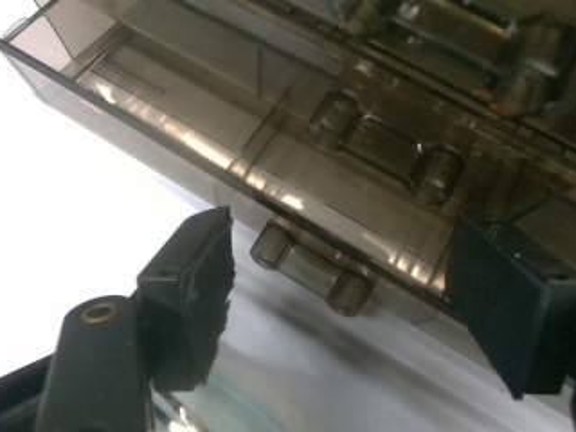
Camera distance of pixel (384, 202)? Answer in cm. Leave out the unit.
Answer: 12.4
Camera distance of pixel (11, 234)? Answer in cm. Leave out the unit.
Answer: 12.6
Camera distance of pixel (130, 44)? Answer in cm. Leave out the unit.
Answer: 15.1
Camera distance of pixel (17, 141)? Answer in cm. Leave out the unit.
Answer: 13.7
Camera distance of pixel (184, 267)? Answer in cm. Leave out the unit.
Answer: 6.9
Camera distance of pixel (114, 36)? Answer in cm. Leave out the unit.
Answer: 14.8
